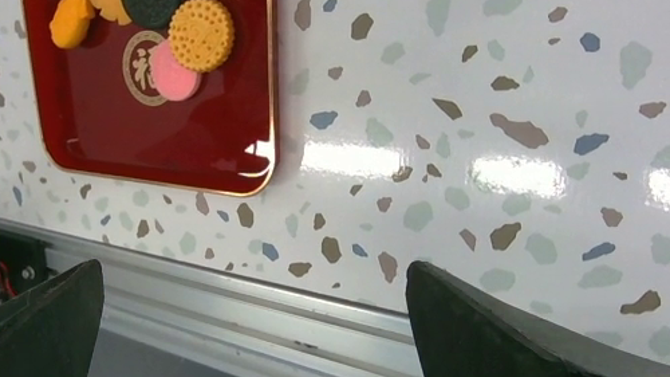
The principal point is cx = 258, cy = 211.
Prompt: Give the coordinates of the orange cookie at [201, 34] relative to where the fingertips meet when the gripper is closed, in centimetres, camera axes x right, y down, z forward.
Response: (-3.6, -13.5, 19.9)

